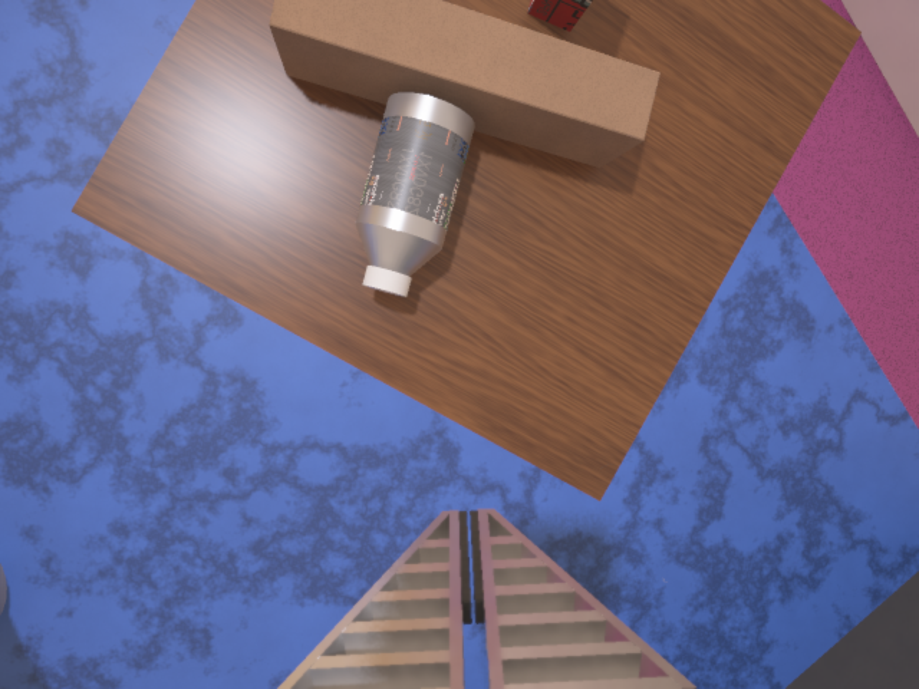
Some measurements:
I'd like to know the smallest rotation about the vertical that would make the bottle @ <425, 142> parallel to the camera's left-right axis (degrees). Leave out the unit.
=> 75
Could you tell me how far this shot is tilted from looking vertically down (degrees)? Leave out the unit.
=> 10
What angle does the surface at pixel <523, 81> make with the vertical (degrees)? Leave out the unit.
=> 90
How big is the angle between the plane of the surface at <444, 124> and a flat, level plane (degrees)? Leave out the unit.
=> 17
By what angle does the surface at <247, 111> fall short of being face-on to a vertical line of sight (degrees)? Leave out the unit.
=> 0
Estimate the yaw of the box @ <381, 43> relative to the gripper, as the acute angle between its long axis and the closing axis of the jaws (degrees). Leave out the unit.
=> 16
